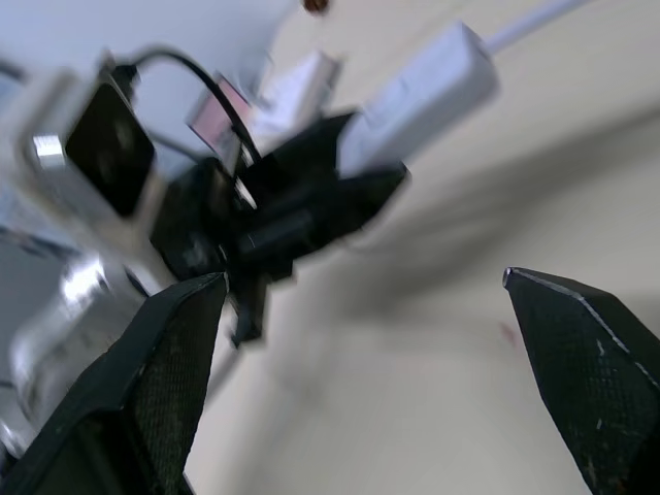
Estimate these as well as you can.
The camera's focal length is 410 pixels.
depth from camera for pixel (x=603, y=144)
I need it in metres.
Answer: 0.15 m
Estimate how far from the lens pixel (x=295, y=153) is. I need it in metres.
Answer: 0.18 m
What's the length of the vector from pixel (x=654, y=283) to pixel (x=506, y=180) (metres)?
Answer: 0.08 m
